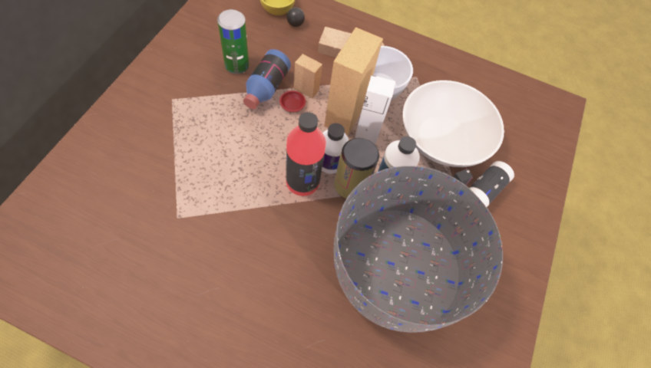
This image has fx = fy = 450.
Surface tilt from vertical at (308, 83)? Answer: 0 deg.
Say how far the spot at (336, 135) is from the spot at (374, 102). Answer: 3 in.
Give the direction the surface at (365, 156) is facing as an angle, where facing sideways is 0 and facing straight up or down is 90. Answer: 90 deg.
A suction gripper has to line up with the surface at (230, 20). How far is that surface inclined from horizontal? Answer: 0 deg.
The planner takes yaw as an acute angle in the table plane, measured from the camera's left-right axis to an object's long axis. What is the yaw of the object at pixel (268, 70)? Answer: 67 deg.
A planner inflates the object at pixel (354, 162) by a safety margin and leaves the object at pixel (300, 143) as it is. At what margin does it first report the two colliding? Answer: 1 in.
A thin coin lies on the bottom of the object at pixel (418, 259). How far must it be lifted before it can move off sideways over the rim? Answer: 5 in.
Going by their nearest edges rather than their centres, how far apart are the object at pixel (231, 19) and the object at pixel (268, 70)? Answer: 1 in.
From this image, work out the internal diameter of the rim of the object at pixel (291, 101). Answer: 2 in.
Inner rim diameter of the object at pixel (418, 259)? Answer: 10 in.
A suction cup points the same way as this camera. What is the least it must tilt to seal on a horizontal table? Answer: 28 deg.
